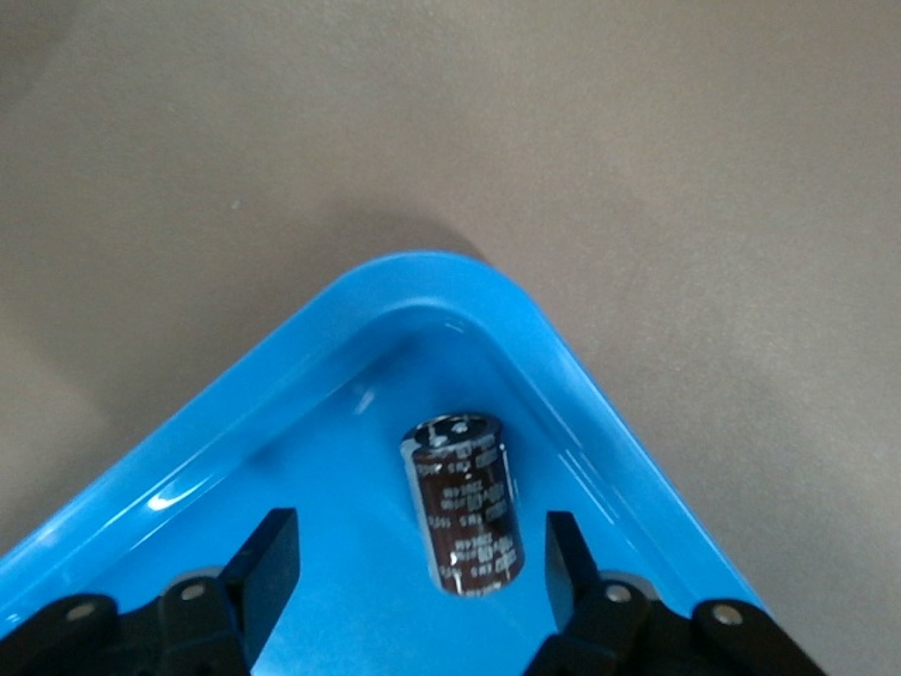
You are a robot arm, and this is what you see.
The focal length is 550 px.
the capacitor grasp width (inches): 1.1
real length of the capacitor (inches): 2.0
measured depth of the capacitor (inches): 5.8
